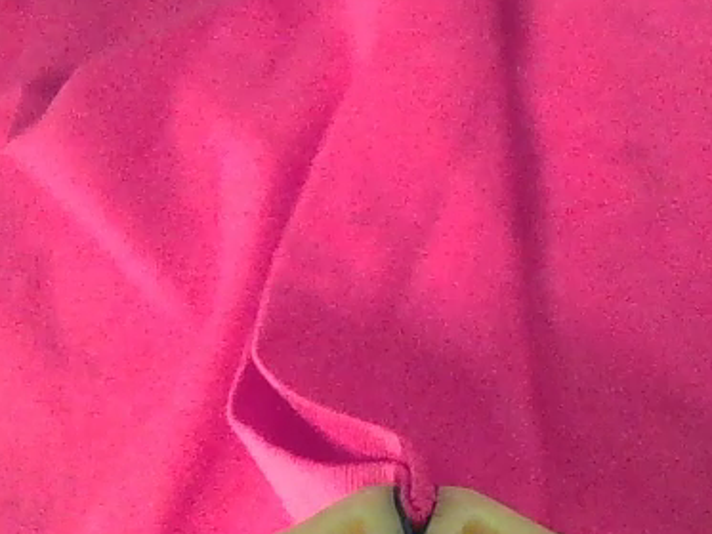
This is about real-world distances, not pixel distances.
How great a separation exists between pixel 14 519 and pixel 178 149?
81 mm

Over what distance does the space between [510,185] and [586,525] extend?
2.42 inches

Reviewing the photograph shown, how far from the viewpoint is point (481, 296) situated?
0.438ft

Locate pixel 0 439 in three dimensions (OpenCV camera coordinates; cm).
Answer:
(-7.3, 3.6, 16.0)

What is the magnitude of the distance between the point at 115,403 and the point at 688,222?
116 mm

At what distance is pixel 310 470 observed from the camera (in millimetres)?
114

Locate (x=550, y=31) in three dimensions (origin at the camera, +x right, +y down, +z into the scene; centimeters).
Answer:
(3.8, -4.6, 14.4)

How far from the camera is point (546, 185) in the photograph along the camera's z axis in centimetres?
14.0

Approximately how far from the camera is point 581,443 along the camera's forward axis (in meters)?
0.130

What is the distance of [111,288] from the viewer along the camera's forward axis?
159 mm

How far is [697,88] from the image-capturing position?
0.453 feet

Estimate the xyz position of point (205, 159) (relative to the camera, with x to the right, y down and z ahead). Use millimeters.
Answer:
(-28, -21, 145)

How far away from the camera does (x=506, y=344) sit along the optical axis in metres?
0.132

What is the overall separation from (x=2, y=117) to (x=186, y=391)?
0.250ft

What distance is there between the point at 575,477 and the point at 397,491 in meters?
0.050

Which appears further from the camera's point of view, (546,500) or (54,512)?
(54,512)

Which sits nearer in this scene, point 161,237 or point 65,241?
point 161,237

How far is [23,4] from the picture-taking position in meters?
0.176

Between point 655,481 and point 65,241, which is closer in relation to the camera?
point 655,481

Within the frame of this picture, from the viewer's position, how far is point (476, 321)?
0.436ft

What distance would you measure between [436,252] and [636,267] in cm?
3.7
